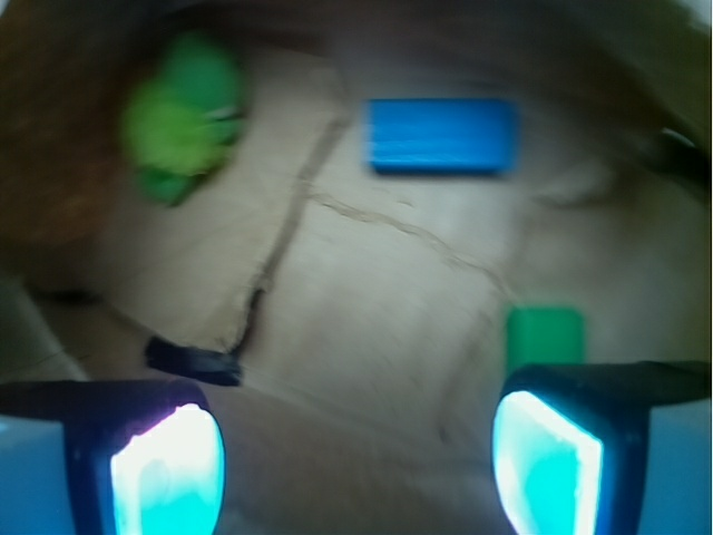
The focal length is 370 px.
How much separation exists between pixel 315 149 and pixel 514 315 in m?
0.121

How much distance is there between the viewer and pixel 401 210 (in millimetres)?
177

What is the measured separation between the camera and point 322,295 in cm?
18.1

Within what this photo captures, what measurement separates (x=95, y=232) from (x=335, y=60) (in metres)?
0.155

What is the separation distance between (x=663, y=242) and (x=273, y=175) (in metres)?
0.188

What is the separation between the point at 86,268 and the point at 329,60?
16.7 centimetres

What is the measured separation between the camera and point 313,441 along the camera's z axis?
17.6 cm

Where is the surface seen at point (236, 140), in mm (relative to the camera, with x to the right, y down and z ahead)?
(-52, -67, 185)

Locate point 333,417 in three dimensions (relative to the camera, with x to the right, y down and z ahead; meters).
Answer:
(-0.002, 0.070, 0.177)

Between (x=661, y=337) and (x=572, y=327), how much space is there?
0.048 m

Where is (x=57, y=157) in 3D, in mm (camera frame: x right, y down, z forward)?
(-142, -58, 175)

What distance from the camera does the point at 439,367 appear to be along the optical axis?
6.79 inches

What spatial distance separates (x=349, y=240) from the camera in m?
0.180

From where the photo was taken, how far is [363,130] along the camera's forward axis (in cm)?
17.9

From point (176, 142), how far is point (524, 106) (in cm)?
16.9

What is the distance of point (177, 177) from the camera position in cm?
17.9

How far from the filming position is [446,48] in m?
0.176

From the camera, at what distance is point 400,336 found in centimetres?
17.6
